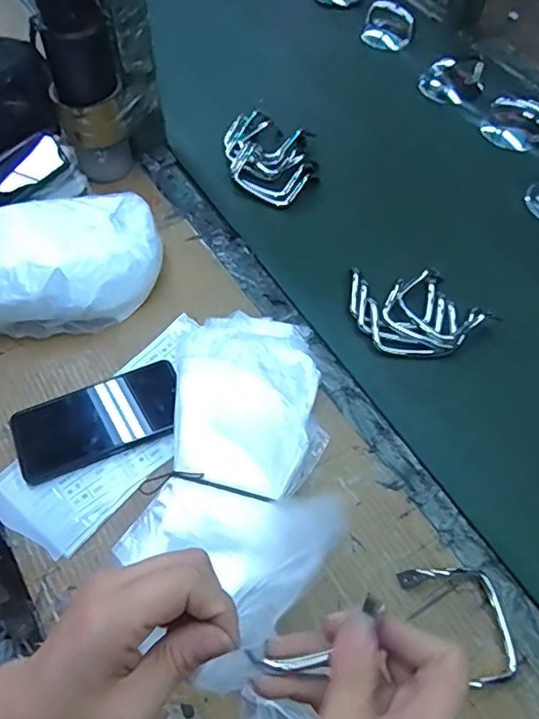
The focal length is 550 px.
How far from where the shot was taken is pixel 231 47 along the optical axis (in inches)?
56.29

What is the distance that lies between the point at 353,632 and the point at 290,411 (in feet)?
0.834

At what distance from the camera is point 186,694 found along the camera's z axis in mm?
407

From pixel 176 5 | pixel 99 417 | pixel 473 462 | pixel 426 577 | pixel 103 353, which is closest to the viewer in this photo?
pixel 426 577

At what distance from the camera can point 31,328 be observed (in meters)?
0.570

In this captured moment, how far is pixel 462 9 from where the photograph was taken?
35.36 inches

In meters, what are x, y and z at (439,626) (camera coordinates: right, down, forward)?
(0.136, 0.215, 0.442)

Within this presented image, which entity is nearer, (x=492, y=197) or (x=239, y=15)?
(x=492, y=197)

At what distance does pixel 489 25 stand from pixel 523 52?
8.0 cm

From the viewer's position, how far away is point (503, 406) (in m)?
0.682

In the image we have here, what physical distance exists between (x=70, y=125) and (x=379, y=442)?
502 mm

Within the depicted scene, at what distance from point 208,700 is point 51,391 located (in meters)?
0.319

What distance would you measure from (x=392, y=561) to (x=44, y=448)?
13.04 inches

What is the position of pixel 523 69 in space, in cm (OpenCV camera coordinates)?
(37.1, -42.5, 86.9)

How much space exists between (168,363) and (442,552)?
31.0cm

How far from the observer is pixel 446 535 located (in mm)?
484

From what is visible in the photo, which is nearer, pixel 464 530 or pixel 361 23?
pixel 464 530

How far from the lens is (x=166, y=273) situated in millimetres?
630

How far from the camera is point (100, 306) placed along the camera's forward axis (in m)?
0.568

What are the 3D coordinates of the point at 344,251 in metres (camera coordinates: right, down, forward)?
(0.090, -0.131, 0.694)

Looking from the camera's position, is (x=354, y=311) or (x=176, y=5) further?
(x=176, y=5)

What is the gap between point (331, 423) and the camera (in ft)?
1.752

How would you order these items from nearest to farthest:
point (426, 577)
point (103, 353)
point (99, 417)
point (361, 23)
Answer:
point (426, 577) < point (99, 417) < point (103, 353) < point (361, 23)
